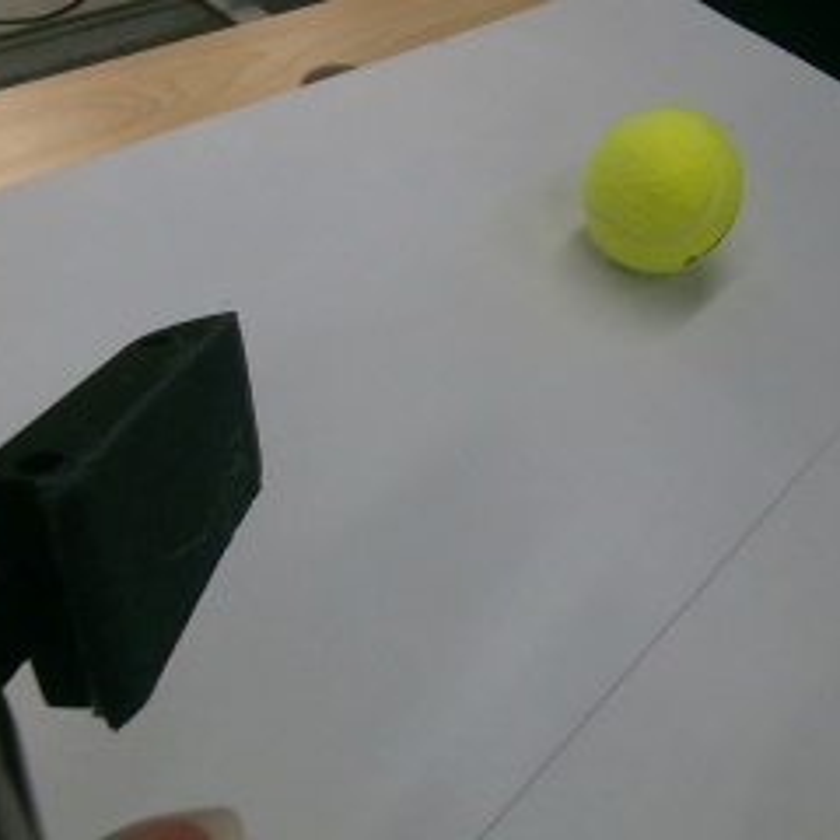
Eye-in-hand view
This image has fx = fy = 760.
1. Set the gripper width for the tennis ball: how wide is it?
A. 4.3 centimeters
B. 6.2 centimeters
B
2. Work out how far the tennis ball is from the camera's viewpoint.
A. 18.9 centimeters
B. 66.3 centimeters
C. 28.7 centimeters
D. 43.6 centimeters
C
